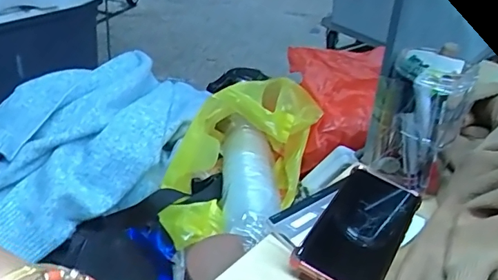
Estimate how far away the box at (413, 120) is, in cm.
52.6
